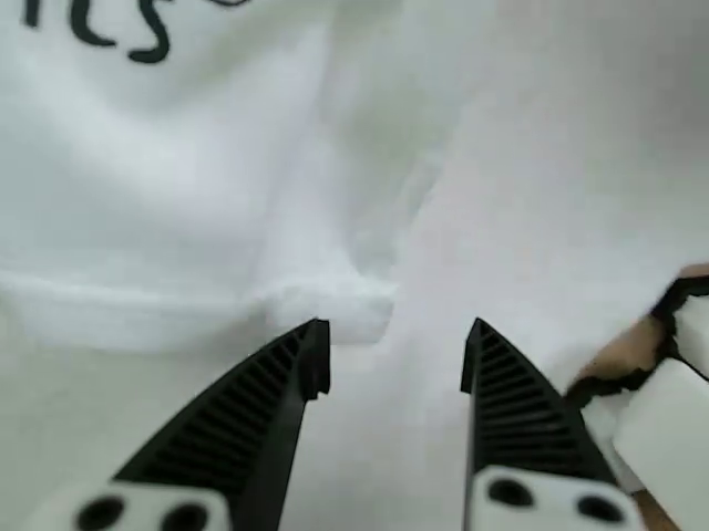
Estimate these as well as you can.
What is the depth value of point <454, 373>?
1) 17 inches 2) 8 inches 3) 11 inches 4) 5 inches
=> 2
What distance separates point <644, 151> from the camera?
1) 16 inches 2) 10 inches 3) 26 inches 4) 6 inches
=> 4
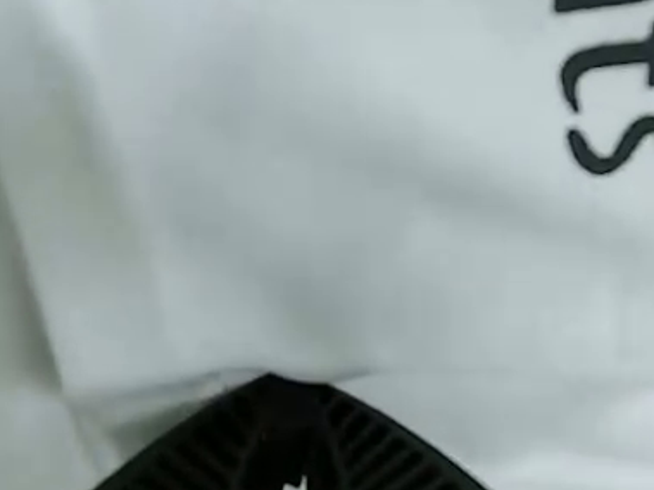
What is the depth value of point <313, 113>?
1) 5 inches 2) 10 inches
=> 1
What distance separates point <492, 326> from the camera?
1) 10 inches 2) 6 inches 3) 2 inches 4) 3 inches
=> 2
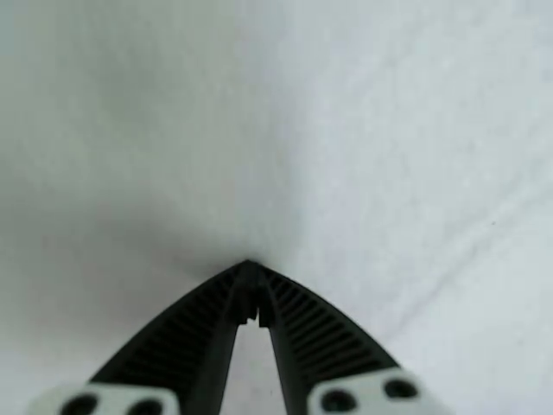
What is the depth value of point <188, 107>?
1) 1 inch 2) 5 inches 3) 2 inches
=> 2
What distance separates point <441, 167> from the camera?
1) 9 inches 2) 15 inches 3) 5 inches
=> 3
